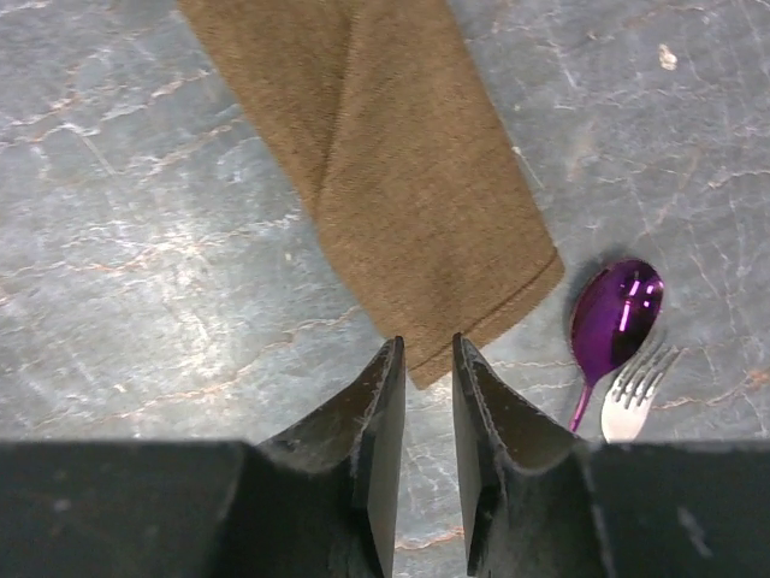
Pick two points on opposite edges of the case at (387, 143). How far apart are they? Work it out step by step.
Actual size ≈ 7.4 cm
Opposite edges: (301, 195), (483, 87)
Size in the image = √((483 - 301)² + (195 - 87)²) = 212 px
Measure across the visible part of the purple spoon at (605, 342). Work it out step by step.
Actual size ≈ 3.1 cm
Opposite edges: (572, 318), (627, 359)
Size in the image = √((627 - 572)² + (359 - 318)²) = 69 px
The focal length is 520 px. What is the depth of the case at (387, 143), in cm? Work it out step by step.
Depth = focal length × actual size / size in the image = 520 × 7.4 / 212 = 18.2 cm
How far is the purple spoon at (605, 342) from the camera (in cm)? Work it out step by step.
Depth = focal length × actual size / size in the image = 520 × 3.1 / 69 = 23.4 cm
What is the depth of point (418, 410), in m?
0.239
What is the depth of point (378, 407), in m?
0.094
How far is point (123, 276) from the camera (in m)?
0.211
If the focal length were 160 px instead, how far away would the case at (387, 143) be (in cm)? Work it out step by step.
Depth = focal length × actual size / size in the image = 160 × 7.4 / 212 = 5.6 cm
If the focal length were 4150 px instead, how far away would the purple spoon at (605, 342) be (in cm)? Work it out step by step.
Depth = focal length × actual size / size in the image = 4150 × 3.1 / 69 = 186.4 cm
